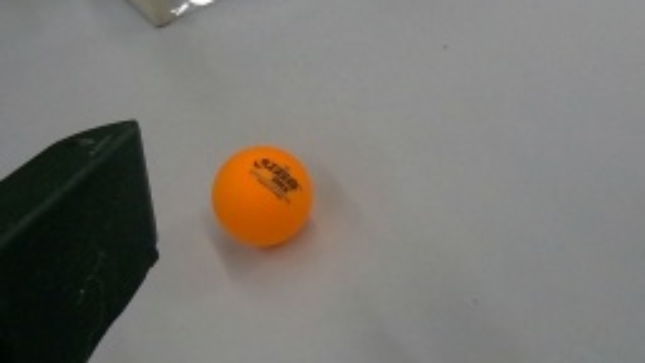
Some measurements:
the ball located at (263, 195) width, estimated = 3.8 centimeters.
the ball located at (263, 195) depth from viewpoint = 20.4 centimeters.
